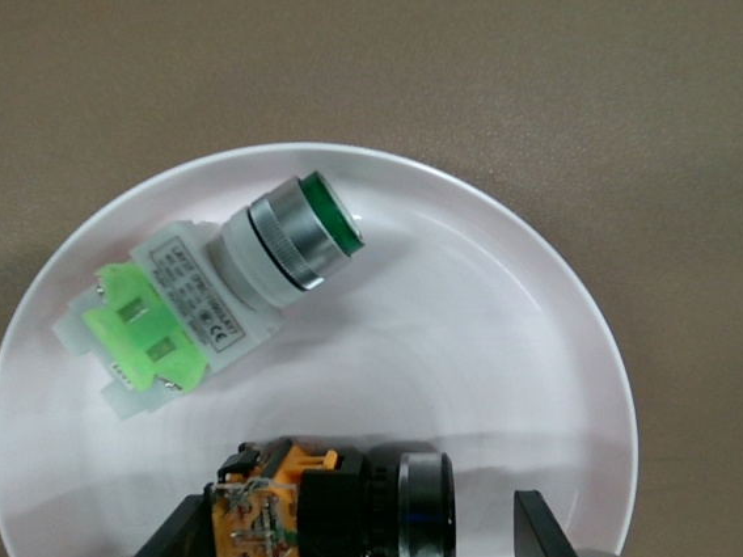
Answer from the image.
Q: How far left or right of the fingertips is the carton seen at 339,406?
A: This photo doesn't show any carton.
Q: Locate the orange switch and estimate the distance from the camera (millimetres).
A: 330,523, 135 mm
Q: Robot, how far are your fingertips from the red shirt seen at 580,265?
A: I can't see the red shirt here.
